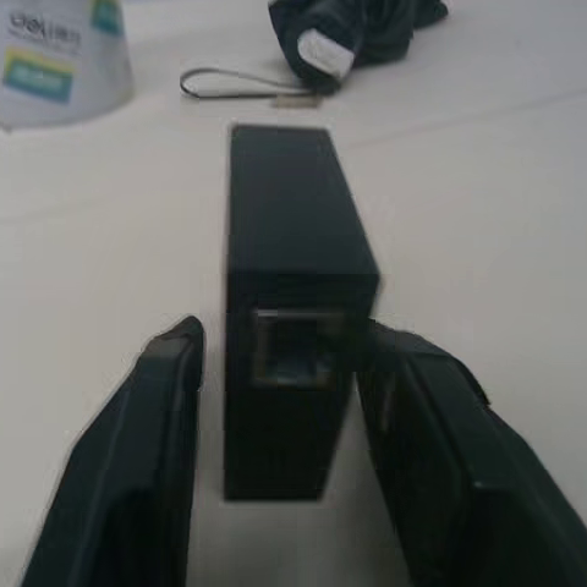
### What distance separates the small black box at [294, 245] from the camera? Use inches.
Roughly 3.0 in from the viewpoint.

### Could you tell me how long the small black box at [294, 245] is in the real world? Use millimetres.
I'd put the small black box at [294, 245] at 79 mm.

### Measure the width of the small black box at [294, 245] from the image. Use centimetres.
2.2 cm wide.

